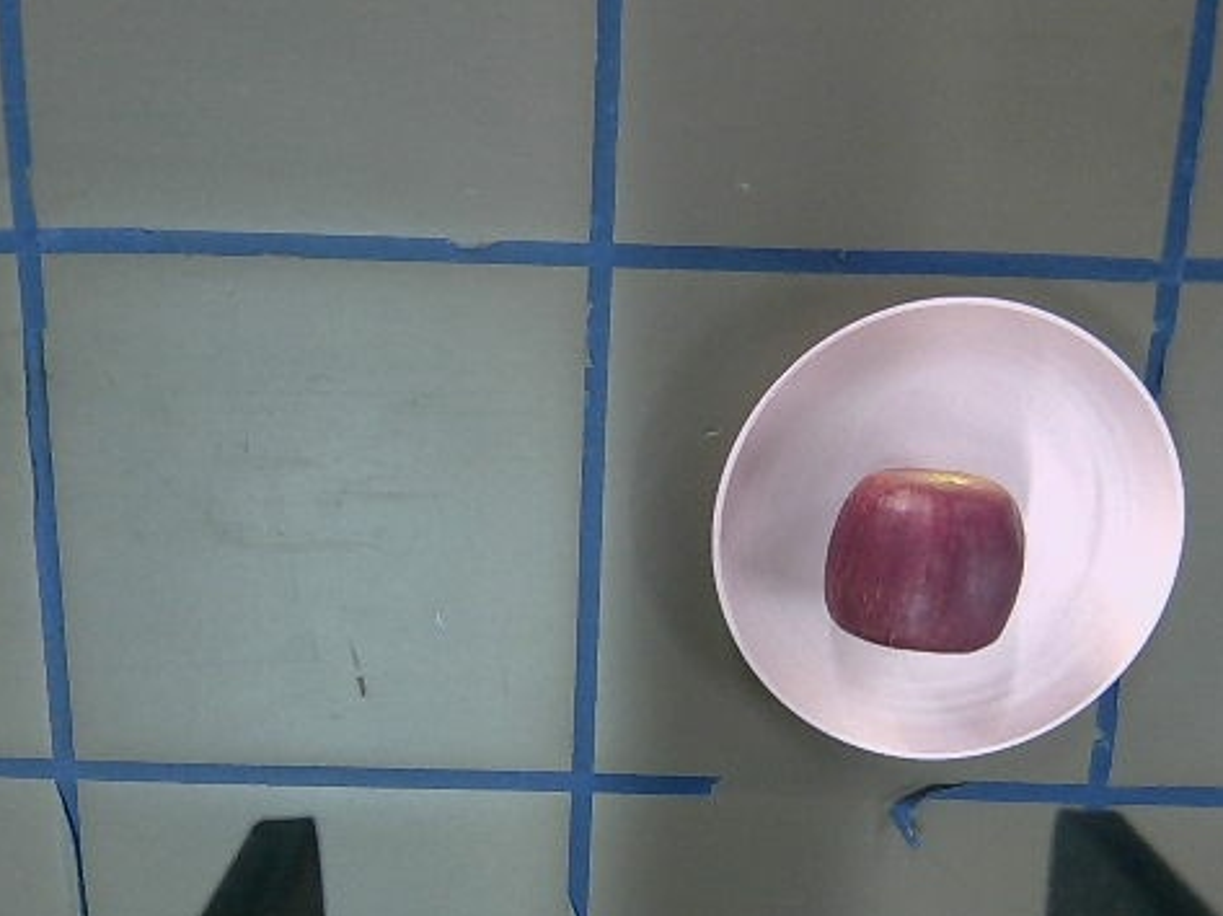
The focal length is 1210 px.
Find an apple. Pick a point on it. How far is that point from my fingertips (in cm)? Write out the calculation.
Where the fingertips would meet: at (682, 845), depth: about 15.9 cm
Apple: at (926, 542), depth: about 45.3 cm
Ahead = object depth - fingertip depth = 45.3 - 15.9 = 29.4 cm
Right of the fingertips: about 11.3 cm
Down from the fingertips: about -4.2 cm
Straight-line distance = sqrt(ahead^2 + right^2 + down^2) = sqrt(29.4^2 + 11.3^2 + (-4.2)^2) = 31.8 cm
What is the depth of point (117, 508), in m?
0.52
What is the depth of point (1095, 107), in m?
0.48
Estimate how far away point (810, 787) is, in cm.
55.1
